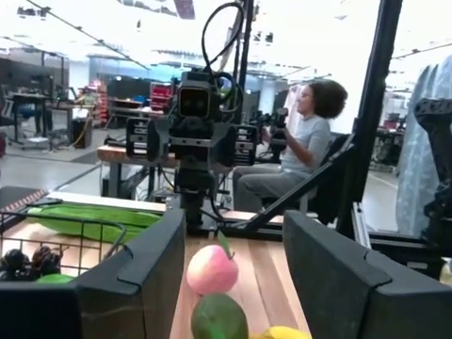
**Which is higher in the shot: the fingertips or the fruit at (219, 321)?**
the fingertips

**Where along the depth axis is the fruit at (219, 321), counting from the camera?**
34.7 centimeters

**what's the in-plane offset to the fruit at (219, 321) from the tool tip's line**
0.2 centimeters to the left, then 22.4 centimeters down

